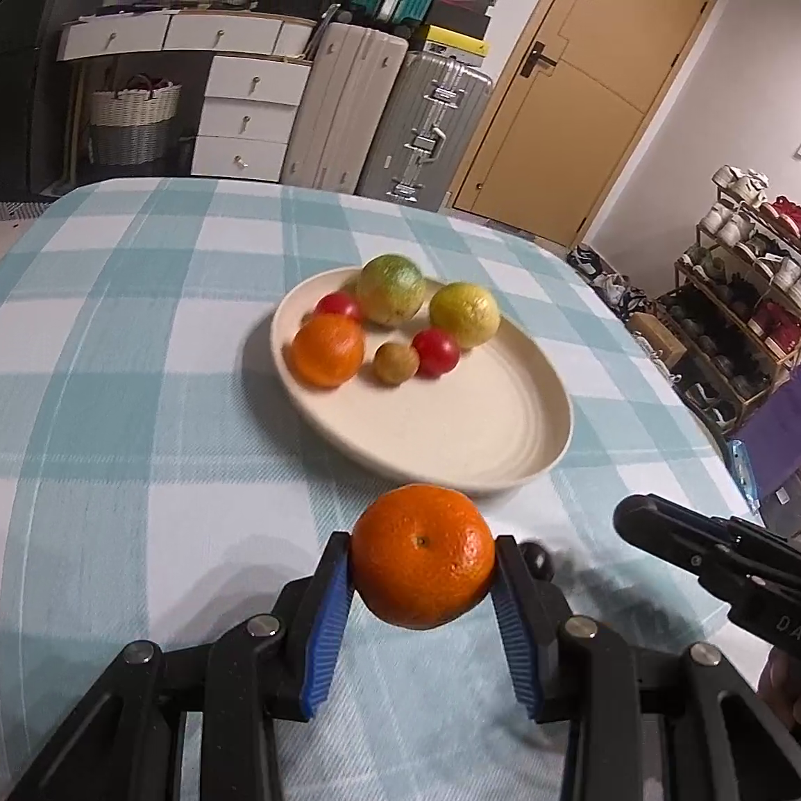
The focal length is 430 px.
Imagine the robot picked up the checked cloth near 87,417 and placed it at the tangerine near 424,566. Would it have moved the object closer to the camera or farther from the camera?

Closer.

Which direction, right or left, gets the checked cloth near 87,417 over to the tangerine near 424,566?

Right.

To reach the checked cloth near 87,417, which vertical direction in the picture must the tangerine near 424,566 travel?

Up.

